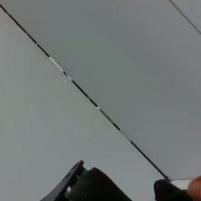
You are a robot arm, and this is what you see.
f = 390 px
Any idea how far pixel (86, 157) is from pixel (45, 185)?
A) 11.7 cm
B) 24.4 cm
A)

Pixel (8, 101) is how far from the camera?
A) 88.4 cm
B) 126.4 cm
A)

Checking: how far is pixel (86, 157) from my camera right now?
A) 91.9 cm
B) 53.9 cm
A)

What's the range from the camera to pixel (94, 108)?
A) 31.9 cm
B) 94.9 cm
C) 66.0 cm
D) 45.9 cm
B)

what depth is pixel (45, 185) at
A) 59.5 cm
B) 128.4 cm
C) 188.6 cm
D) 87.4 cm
D)

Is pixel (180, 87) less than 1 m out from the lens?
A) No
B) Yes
B)

